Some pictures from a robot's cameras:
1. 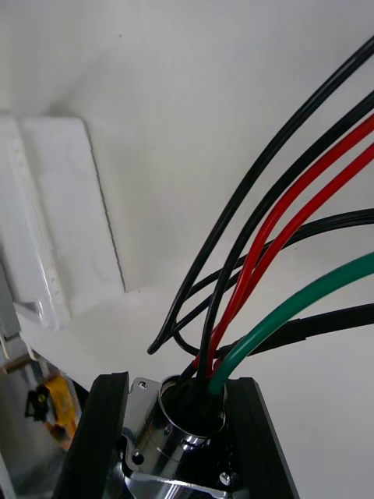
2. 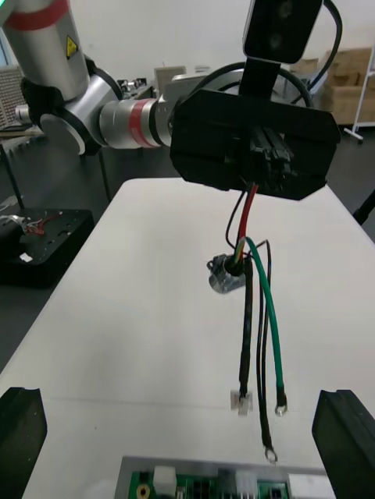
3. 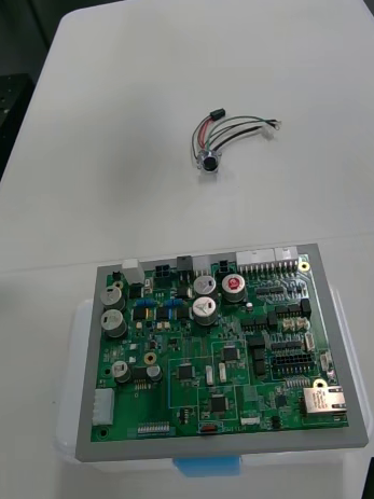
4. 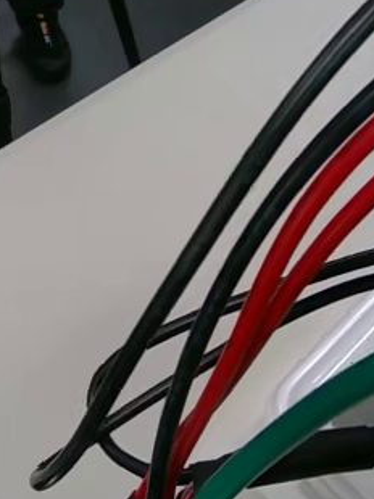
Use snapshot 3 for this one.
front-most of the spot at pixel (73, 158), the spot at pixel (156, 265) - The spot at pixel (156, 265)
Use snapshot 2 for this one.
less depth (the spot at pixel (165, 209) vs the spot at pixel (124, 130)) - The spot at pixel (124, 130)
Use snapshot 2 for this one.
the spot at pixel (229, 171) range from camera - 22.5 cm
